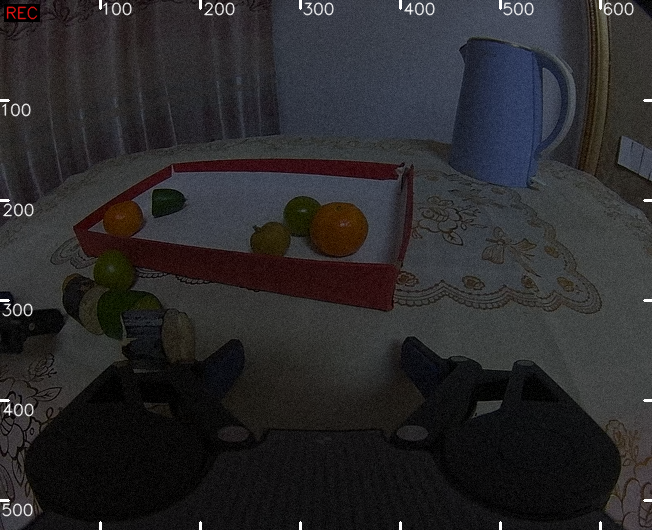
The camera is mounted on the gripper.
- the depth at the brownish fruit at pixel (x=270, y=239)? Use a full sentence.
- Seen from the camera, the brownish fruit at pixel (x=270, y=239) lies at a depth of 8.4 inches.
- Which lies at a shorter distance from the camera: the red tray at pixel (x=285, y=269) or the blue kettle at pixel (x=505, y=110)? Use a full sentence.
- The nearer to the camera, of the red tray at pixel (x=285, y=269) and the blue kettle at pixel (x=505, y=110), is the red tray.
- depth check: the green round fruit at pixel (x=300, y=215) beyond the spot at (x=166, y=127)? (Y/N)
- N.
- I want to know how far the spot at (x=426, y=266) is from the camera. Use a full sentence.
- The spot at (x=426, y=266) has a depth from the camera of 8.8 inches.
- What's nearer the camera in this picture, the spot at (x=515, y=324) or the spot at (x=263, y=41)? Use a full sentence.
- Between the spot at (x=515, y=324) and the spot at (x=263, y=41), the one more in the foreground is the spot at (x=515, y=324).
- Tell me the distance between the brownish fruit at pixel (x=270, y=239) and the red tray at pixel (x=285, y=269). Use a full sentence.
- Measured in 3D, the distance from the brownish fruit at pixel (x=270, y=239) to the red tray at pixel (x=285, y=269) is 1.6 inches.
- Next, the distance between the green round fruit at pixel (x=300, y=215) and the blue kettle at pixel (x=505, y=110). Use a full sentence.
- Between the green round fruit at pixel (x=300, y=215) and the blue kettle at pixel (x=505, y=110), the distance is 13.6 inches.
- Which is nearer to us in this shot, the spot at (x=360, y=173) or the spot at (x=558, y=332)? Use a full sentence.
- Measured from the camera, the closer of the spot at (x=360, y=173) and the spot at (x=558, y=332) is the spot at (x=558, y=332).
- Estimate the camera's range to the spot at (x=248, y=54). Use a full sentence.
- From where the picture was taken, the spot at (x=248, y=54) is about 40.8 inches away.
